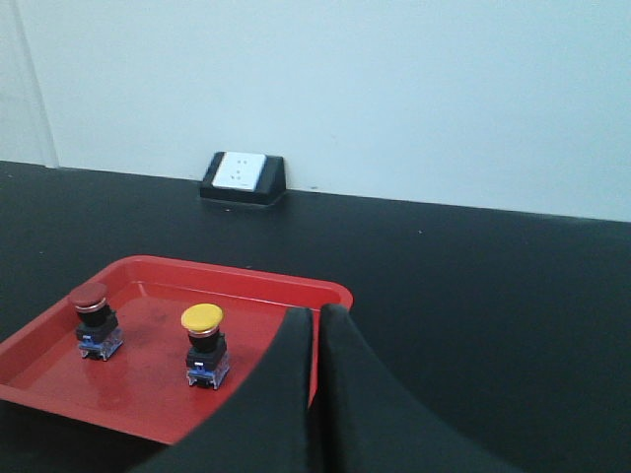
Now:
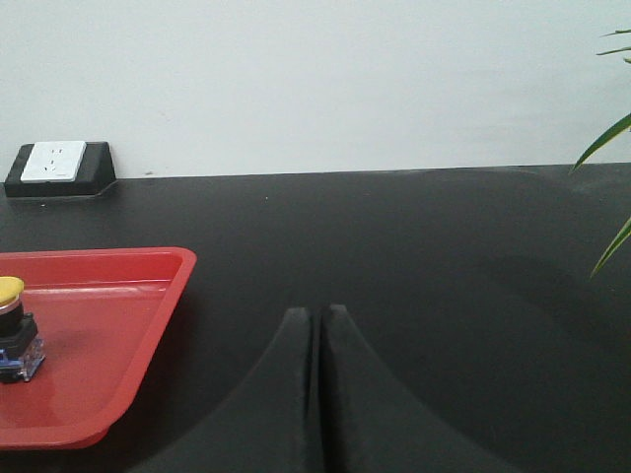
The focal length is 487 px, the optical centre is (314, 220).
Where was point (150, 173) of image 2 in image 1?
[315, 188]
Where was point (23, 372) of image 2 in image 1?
[213, 382]
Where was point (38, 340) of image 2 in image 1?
[226, 356]
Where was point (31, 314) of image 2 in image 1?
[223, 335]
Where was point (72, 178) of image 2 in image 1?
[252, 189]
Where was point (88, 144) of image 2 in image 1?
[267, 157]
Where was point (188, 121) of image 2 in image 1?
[355, 146]
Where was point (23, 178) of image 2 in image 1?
[214, 184]
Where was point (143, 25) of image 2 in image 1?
[328, 57]
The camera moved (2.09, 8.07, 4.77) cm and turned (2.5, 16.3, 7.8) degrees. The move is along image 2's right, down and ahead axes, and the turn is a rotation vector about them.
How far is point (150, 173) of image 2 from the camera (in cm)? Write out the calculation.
Same point in image 1: (315, 188)
Lens distortion: small
Corrected for the turn = (315, 188) rotated by (-2.5, -16.3, -7.8) degrees = (170, 218)
Shift in y = 218 - 173 = 45 px
Pixels from centre = 218 - 220 = -2 px
Depth = (focal length * move down - pixels from centre * move ahead) / shift = (487 * 8.07 - (-2) * 4.77) / 45 = (3930.09 - (-9.54)) / 45 = 3939.63 / 45 = 87.5 cm
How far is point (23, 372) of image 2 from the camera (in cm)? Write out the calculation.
Same point in image 1: (213, 382)
Lens distortion: small
Corrected for the turn = (213, 382) rotated by (-2.5, -16.3, -7.8) degrees = (81, 448)
Shift in y = 448 - 372 = 76 px
Pixels from centre = 448 - 220 = 228 px
Depth = (focal length * move down - pixels from centre * move ahead) / shift = (487 * 8.07 - 228 * 4.77) / 76 = (3930.09 - 1087.56) / 76 = 2842.53 / 76 = 37.4 cm
